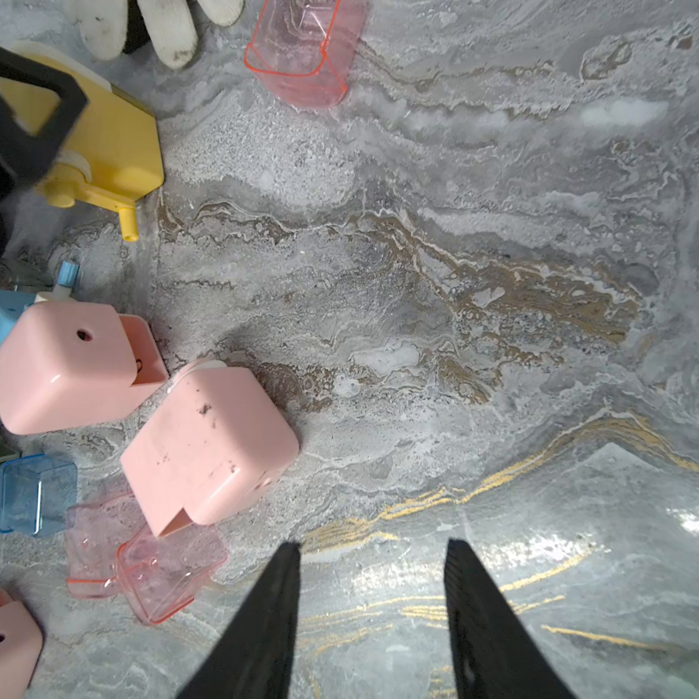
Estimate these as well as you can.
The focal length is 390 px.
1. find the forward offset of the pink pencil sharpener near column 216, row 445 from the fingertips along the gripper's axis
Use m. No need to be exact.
Roughly 0.09 meters.
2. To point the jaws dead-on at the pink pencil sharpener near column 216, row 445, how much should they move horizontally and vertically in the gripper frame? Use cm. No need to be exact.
Move the gripper 8 centimeters left and 4 centimeters down.
